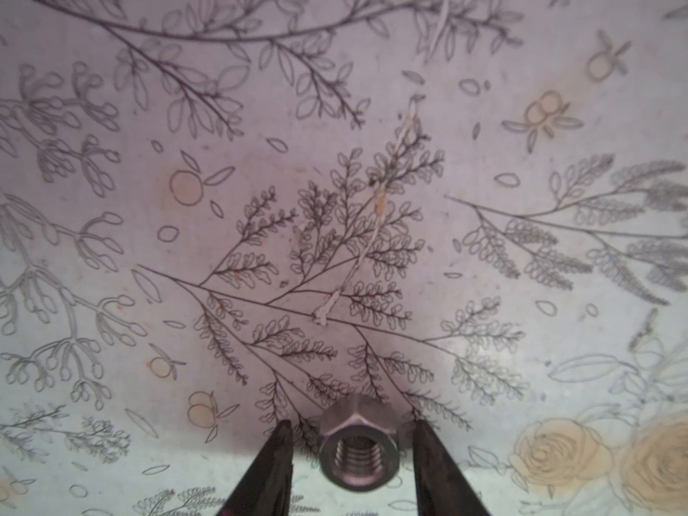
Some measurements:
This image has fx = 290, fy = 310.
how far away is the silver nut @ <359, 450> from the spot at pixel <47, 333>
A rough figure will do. 106 mm
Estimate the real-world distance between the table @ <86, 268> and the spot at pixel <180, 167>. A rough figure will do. 42 mm
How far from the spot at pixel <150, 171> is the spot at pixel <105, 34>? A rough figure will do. 31 mm
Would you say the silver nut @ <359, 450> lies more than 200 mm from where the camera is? Nope
